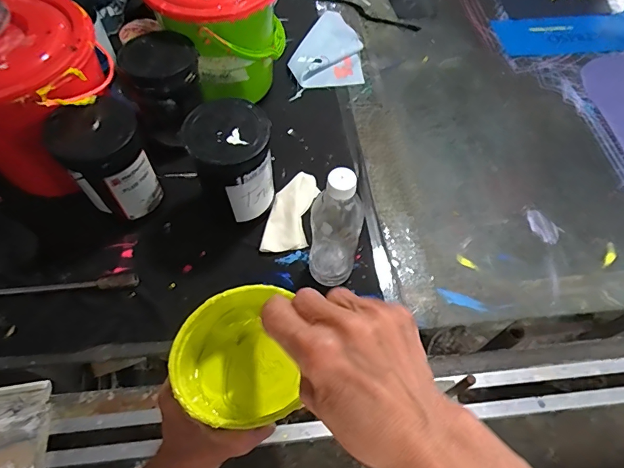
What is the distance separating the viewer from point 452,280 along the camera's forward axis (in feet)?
1.910

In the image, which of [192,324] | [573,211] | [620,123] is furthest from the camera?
[620,123]

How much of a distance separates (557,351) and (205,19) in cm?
64.5

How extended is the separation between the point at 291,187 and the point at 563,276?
40.7 centimetres

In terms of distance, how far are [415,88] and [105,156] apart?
0.536 metres

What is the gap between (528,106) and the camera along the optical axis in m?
0.734

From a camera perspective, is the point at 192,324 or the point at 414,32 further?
the point at 414,32

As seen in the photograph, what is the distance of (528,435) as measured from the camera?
1.144 meters

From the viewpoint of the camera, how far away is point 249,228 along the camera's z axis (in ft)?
2.010

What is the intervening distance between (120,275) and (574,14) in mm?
1001

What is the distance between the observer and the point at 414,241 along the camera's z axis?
24.14 inches

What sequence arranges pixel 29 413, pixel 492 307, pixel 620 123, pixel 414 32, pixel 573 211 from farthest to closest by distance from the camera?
pixel 414 32, pixel 620 123, pixel 573 211, pixel 492 307, pixel 29 413

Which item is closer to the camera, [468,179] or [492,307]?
[492,307]

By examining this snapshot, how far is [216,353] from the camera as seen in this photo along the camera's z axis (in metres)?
0.373

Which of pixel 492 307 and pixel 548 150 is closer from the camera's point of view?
pixel 492 307

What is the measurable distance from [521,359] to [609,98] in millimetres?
526

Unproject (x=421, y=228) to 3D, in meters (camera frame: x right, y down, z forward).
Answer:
(0.163, -0.008, 0.623)

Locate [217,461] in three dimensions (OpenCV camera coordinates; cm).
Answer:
(-7.7, 18.6, 34.4)

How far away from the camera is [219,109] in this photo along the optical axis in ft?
1.698

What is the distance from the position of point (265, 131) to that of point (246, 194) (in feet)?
0.291

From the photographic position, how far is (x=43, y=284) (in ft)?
1.872

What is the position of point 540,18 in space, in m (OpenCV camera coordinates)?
(0.468, -0.442, 0.859)

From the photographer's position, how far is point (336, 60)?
30.35 inches
